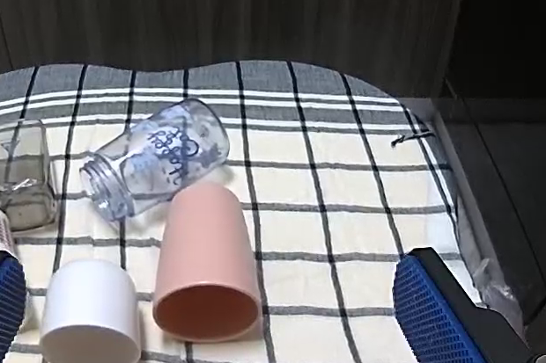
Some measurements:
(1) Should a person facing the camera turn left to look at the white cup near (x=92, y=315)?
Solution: No
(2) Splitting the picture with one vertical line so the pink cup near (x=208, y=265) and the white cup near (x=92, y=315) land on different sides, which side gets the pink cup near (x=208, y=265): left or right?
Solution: Right
